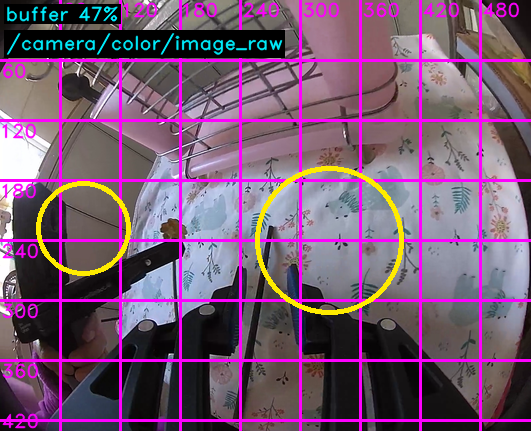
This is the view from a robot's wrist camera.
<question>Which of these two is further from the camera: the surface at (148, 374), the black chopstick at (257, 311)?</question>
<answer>The black chopstick at (257, 311).</answer>
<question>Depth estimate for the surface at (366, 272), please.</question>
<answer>Approx. 13 cm.</answer>
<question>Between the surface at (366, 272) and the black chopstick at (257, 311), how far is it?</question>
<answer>Approx. 9 cm.</answer>
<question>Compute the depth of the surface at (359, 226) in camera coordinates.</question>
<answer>Approx. 14 cm.</answer>
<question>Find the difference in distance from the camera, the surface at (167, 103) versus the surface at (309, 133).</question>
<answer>Approx. 3 cm.</answer>
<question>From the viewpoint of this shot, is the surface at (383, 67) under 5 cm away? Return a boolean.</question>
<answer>False</answer>
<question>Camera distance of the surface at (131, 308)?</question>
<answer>Approx. 25 cm.</answer>
